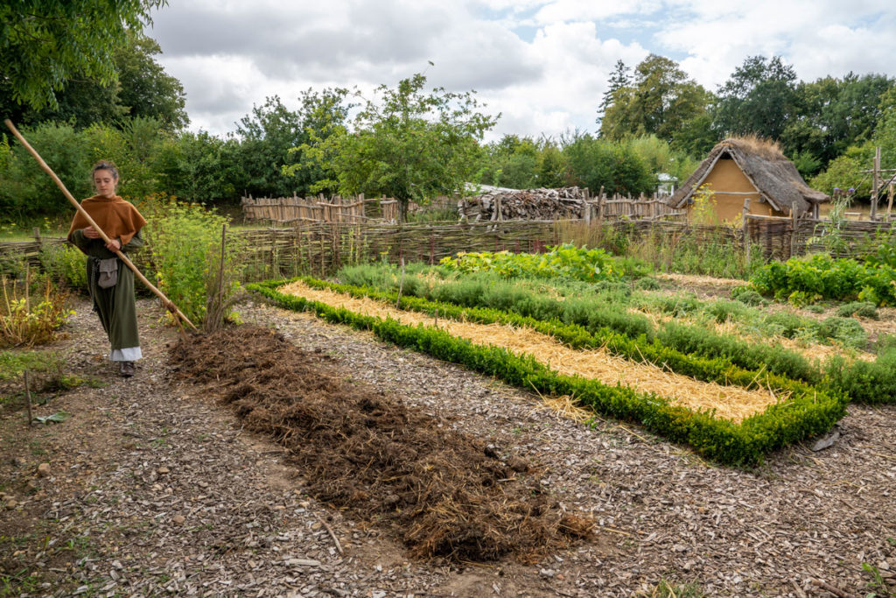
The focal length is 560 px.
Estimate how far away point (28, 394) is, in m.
3.74
